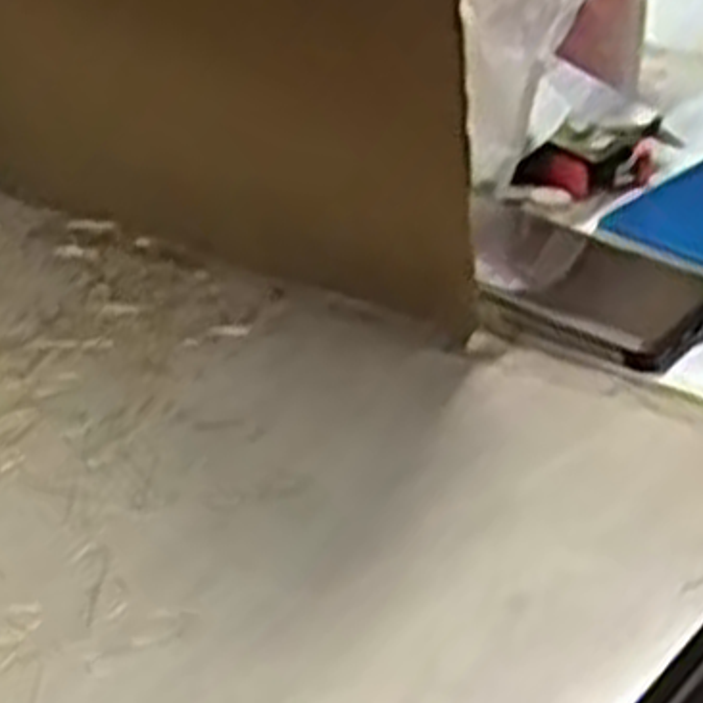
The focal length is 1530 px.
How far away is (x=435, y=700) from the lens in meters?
0.519

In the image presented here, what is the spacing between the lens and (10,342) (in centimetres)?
72.5

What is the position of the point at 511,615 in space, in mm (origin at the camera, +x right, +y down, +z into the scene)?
(58, 95, 557)

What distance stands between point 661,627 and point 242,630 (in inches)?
5.83

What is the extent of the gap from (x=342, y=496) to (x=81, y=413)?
128 mm

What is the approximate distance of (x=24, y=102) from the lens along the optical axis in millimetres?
855

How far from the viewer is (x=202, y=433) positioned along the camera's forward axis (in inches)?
26.29

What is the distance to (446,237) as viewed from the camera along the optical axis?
0.684m

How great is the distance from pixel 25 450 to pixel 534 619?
0.754ft

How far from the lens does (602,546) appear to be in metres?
0.584

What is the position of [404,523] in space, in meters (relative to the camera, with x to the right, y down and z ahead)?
(0.021, 0.068, 0.604)

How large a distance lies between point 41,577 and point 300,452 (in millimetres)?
128

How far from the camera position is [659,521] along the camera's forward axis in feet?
1.949

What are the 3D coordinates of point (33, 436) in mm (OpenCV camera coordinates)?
(-137, 37, 650)

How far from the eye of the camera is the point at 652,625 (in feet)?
1.807

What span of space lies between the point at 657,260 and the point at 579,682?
306 millimetres

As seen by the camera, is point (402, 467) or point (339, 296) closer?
point (402, 467)

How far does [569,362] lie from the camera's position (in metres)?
0.695

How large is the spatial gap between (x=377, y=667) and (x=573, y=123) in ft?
1.306
